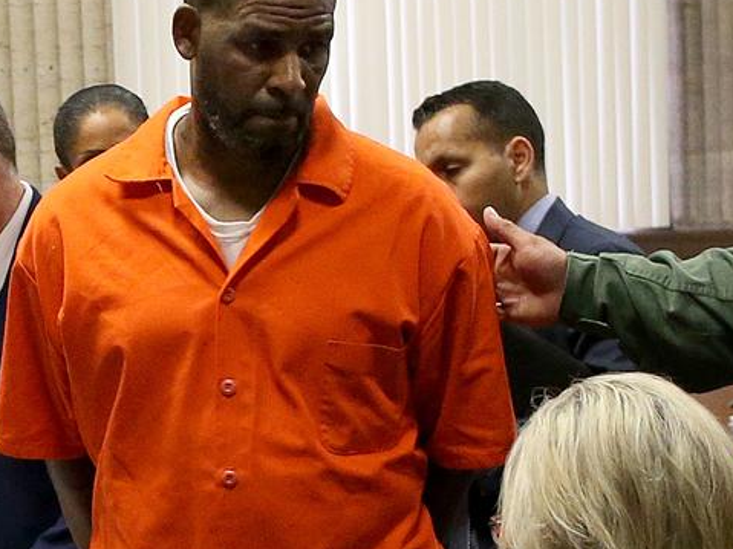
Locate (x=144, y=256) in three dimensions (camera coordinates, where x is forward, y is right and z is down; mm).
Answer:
(2514, -245, -20)

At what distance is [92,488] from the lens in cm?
276

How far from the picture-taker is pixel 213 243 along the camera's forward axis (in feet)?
8.19

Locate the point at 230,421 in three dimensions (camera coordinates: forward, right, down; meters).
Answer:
(2.45, -0.15, 0.16)

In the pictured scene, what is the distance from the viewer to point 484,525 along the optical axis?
3919mm

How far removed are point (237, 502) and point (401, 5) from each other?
6989 mm

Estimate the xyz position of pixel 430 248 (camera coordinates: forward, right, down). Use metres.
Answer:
(2.57, 0.07, -0.03)

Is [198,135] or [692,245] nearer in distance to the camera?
[198,135]

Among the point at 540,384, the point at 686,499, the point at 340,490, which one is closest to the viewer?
the point at 686,499

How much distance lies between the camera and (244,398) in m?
2.45

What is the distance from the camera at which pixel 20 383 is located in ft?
8.76

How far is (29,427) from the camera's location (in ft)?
8.77

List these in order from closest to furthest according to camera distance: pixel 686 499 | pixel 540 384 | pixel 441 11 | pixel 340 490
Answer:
pixel 686 499 < pixel 340 490 < pixel 540 384 < pixel 441 11

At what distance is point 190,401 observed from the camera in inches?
96.8

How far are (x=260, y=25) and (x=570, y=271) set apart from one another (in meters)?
0.54

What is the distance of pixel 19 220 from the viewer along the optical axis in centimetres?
333

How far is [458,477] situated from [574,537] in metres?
0.86

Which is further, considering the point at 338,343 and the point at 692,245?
the point at 692,245

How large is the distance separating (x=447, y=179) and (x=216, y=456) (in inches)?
79.3

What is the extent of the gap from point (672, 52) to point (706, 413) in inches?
325

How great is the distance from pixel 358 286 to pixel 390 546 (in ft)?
0.97

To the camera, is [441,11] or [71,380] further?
[441,11]

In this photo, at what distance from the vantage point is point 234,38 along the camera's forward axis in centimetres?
246
